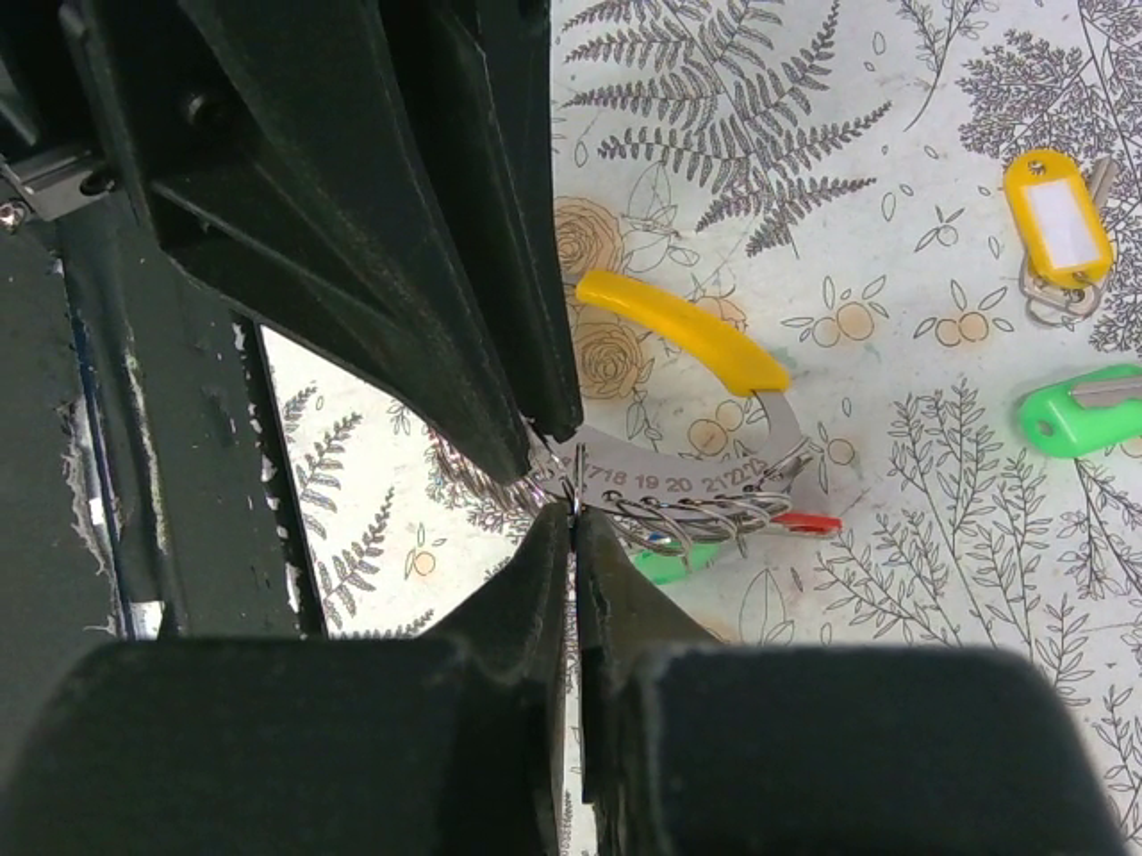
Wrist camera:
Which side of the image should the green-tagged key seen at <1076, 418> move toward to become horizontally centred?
left
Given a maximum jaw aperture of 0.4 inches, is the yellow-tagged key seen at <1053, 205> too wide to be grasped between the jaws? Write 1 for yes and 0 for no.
1
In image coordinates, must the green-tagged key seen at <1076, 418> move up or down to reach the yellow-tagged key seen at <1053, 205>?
up
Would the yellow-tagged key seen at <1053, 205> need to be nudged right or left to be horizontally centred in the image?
left
